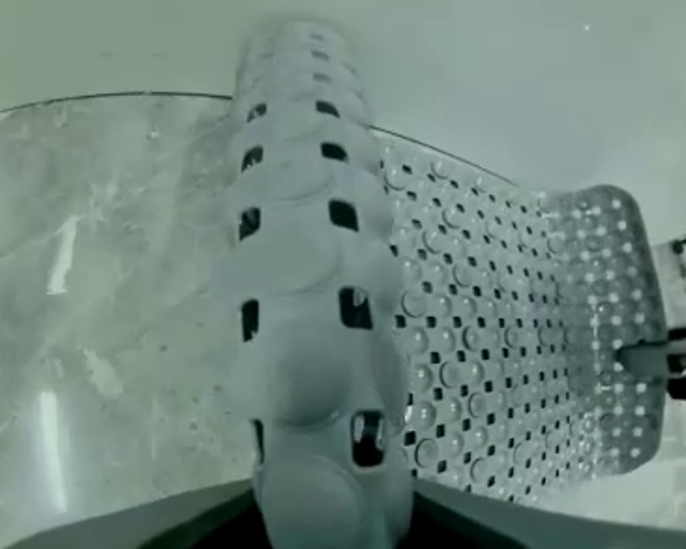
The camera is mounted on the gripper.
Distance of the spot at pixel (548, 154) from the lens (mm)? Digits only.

280

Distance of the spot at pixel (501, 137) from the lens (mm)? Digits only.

267

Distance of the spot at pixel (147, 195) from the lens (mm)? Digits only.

170

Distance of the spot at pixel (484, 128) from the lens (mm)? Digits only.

258

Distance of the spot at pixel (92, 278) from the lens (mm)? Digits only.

141

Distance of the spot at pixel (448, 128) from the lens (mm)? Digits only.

261

